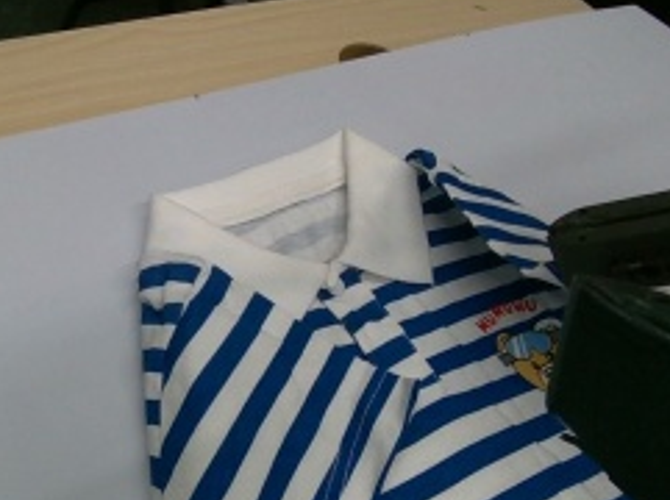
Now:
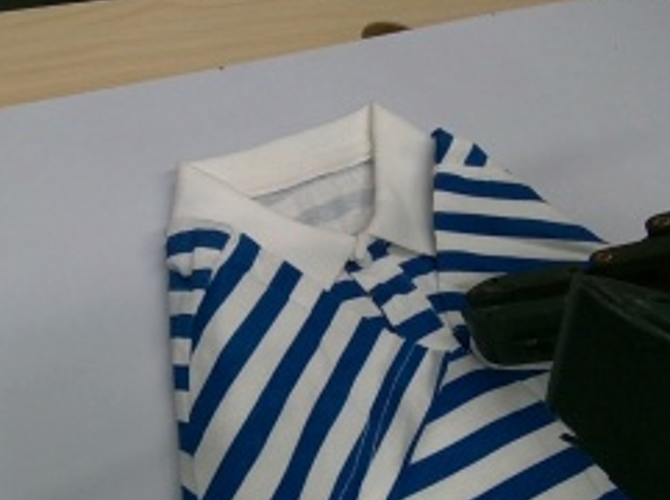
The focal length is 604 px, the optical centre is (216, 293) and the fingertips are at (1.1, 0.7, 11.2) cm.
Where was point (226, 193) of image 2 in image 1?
[198, 224]
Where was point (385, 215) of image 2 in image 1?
[357, 241]
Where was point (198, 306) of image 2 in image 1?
[169, 341]
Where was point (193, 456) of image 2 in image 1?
[163, 493]
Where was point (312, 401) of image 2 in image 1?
[282, 434]
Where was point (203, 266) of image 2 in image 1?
[175, 300]
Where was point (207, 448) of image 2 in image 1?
[176, 484]
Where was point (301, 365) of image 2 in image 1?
[271, 397]
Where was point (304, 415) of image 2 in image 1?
[274, 449]
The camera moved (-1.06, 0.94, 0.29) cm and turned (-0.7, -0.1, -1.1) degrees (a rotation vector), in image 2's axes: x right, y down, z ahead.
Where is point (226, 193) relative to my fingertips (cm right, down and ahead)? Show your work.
Match in image 1: (198, 224)
Lens distortion: small
With the camera's turn undone = (198, 224) rotated by (0.7, 0.1, 1.1) degrees = (200, 216)
Shift in x = 200 - 226 = -26 px
Pixels from centre = 200 - 216 = -16 px
Depth = (focal length * move right - pixels from centre * move ahead) / shift = (604 * (-1.06) - (-16) * 0.29) / (-26) = (-640.24 - (-4.64)) / (-26) = -635.6 / (-26) = 24.4 cm
Right of the camera = (x - centre x) * depth / focal length = (226 - 216) * 24.4 / 604 = 0.4 cm
Down from the camera = (y - centre y) * depth / focal length = (193 - 293) * 24.4 / 604 = -4.0 cm
From the fingertips = (right, down, depth) - fingertips = (0.4, -4.0, 24.4) - (1.1, 0.7, 11.2) = (-0.7, -4.7, 13.2) cm
If I closed now, would that point be between the fingertips? no
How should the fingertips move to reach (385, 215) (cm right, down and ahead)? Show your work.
Match in image 1: (357, 241)
Lens distortion: small
With the camera's turn undone = (357, 241) rotated by (0.7, 0.1, 1.1) degrees = (359, 236)
Shift in x = 359 - 385 = -26 px
Pixels from centre = 359 - 216 = 143 px
Depth = (focal length * move right - pixels from centre * move ahead) / shift = (604 * (-1.06) - 143 * 0.29) / (-26) = (-640.24 - 41.47) / (-26) = -681.71 / (-26) = 26.2 cm
Right of the camera = (x - centre x) * depth / focal length = (385 - 216) * 26.2 / 604 = 7.3 cm
Down from the camera = (y - centre y) * depth / focal length = (215 - 293) * 26.2 / 604 = -3.4 cm
From the fingertips = (right, down, depth) - fingertips = (7.3, -3.4, 26.2) - (1.1, 0.7, 11.2) = (6.2, -4.1, 15.0) cm
If I closed now, would that point be between the fingertips? no
